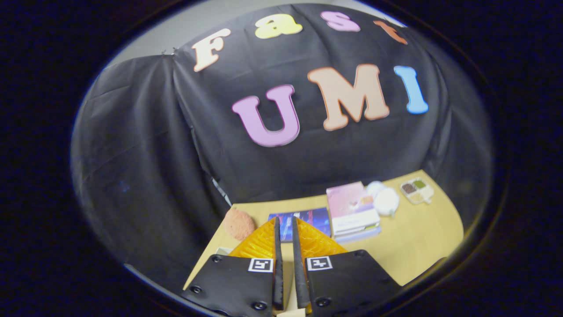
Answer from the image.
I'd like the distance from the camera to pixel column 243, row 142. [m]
roughly 0.727 metres
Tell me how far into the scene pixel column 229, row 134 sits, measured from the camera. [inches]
roughly 28.1 inches
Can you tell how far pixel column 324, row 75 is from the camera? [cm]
roughly 48.8 centimetres
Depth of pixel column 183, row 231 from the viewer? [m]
roughly 0.515 metres
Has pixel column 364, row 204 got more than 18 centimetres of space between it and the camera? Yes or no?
yes
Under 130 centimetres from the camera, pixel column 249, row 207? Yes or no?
yes
